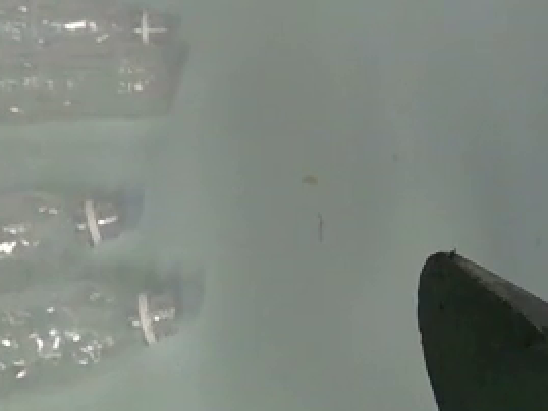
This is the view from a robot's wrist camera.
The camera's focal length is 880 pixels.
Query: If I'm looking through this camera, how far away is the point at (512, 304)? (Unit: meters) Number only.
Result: 0.119
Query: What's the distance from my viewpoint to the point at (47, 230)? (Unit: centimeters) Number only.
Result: 62.4
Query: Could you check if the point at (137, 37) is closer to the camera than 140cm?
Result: yes
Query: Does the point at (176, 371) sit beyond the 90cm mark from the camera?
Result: no
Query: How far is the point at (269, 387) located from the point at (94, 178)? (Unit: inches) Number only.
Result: 8.9
